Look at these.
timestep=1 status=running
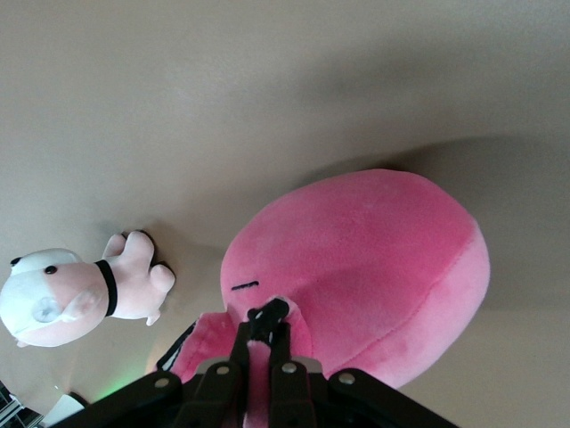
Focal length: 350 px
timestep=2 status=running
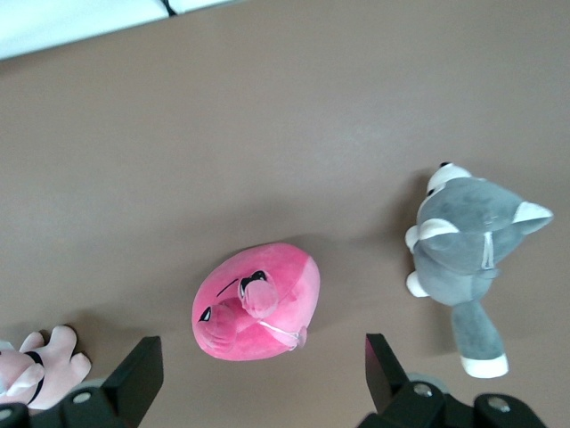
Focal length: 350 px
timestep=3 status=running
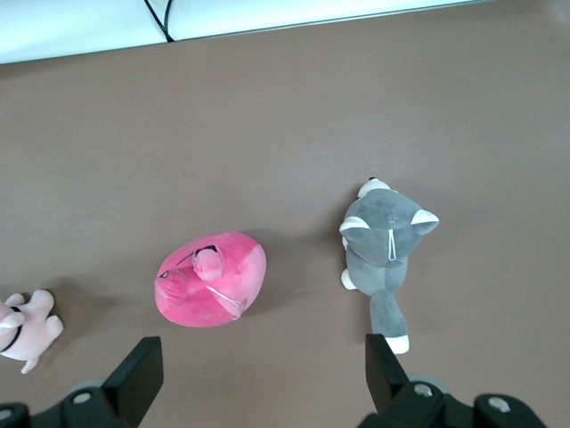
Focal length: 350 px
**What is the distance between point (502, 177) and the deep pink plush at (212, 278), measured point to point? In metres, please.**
around 0.541 m

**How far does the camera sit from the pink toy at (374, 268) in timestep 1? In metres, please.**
around 0.177 m

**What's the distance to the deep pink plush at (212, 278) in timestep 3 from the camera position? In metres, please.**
around 0.470 m

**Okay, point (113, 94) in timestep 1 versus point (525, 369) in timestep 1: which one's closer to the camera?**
point (525, 369) in timestep 1

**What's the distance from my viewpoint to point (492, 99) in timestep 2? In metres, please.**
around 0.498 m

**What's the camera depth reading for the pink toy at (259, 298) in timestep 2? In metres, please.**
around 0.358 m

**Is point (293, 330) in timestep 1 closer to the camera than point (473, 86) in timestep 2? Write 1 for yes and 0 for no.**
1

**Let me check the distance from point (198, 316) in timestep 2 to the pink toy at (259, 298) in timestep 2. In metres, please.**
around 0.102 m

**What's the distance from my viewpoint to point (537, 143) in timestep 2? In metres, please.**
around 0.502 m

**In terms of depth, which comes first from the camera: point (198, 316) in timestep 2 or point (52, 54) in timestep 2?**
point (198, 316) in timestep 2

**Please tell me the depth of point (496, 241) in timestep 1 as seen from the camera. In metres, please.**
around 0.270 m

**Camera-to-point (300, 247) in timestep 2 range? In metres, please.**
around 0.538 m

